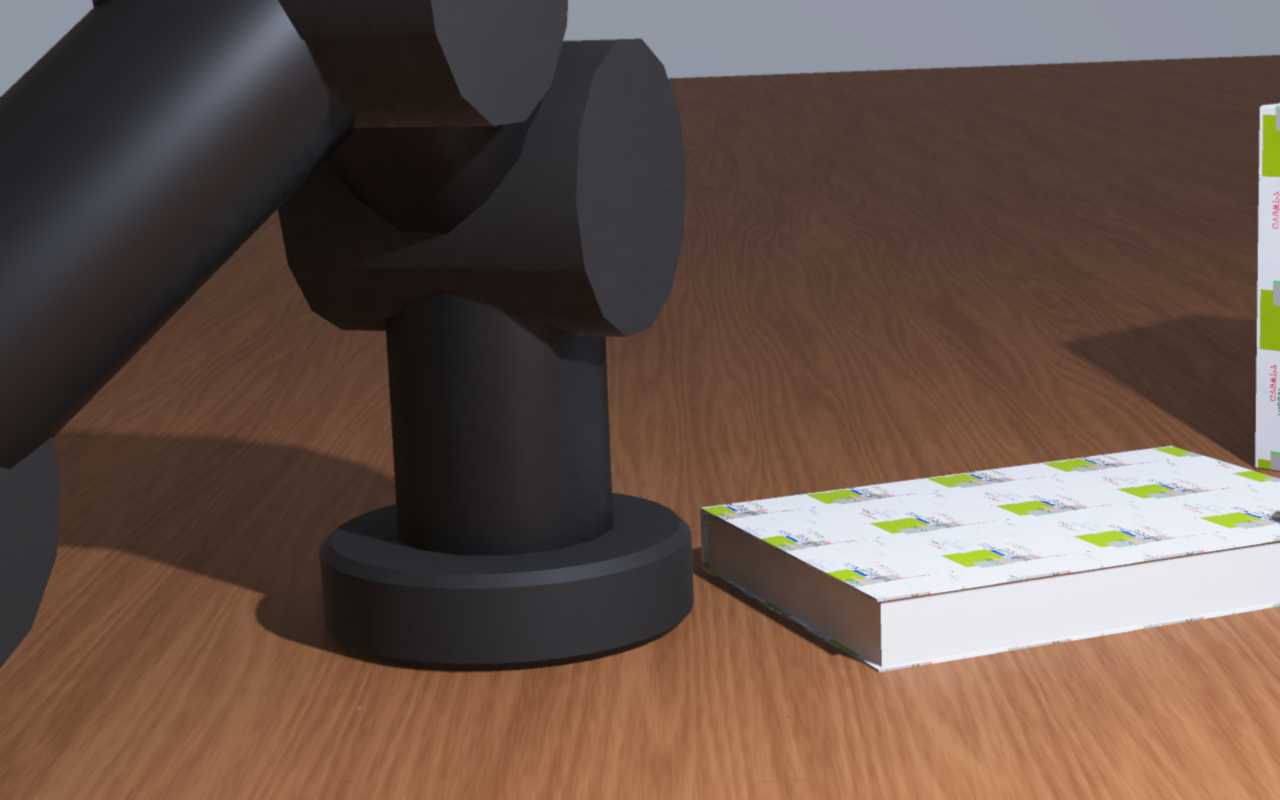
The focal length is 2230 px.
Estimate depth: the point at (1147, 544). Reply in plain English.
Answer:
81.0 centimetres.
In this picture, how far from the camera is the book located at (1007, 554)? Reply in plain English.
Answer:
Roughly 80.4 centimetres.
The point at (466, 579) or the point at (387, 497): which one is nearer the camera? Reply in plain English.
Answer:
The point at (466, 579), it seems.
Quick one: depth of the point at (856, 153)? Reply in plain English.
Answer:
I'd estimate 291.7 centimetres.
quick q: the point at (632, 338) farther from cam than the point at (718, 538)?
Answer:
Yes.
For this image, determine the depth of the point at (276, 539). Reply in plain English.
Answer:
97.6 centimetres.
